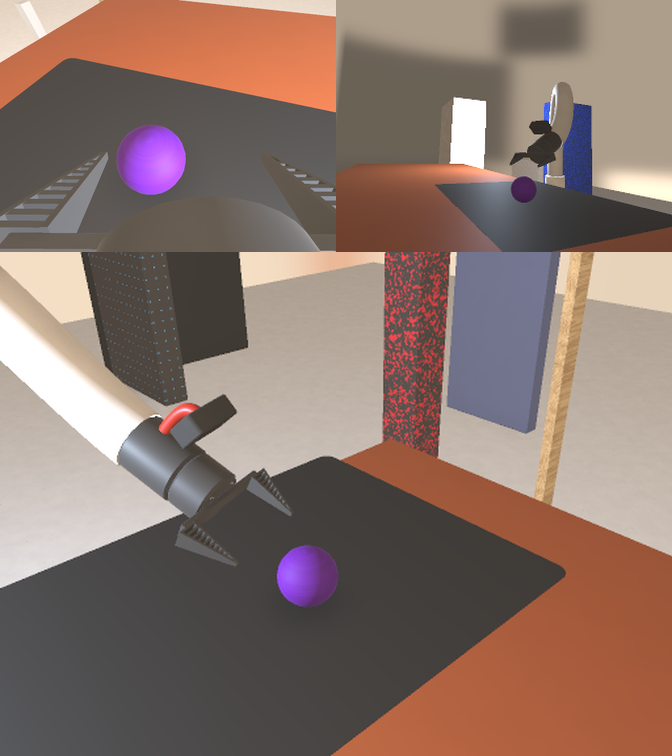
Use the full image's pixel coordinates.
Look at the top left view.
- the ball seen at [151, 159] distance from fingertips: 40 mm
